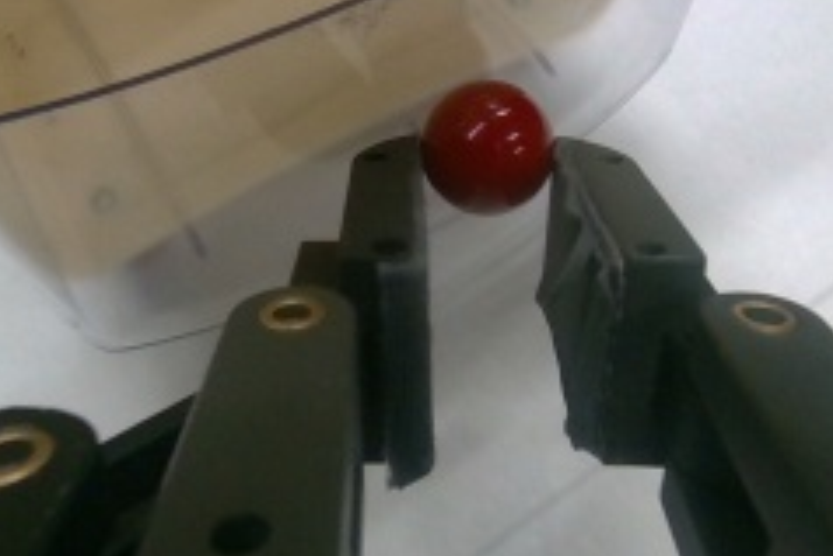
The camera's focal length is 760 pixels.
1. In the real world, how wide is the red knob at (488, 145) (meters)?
0.021 meters
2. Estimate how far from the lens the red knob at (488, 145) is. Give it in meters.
0.116 meters
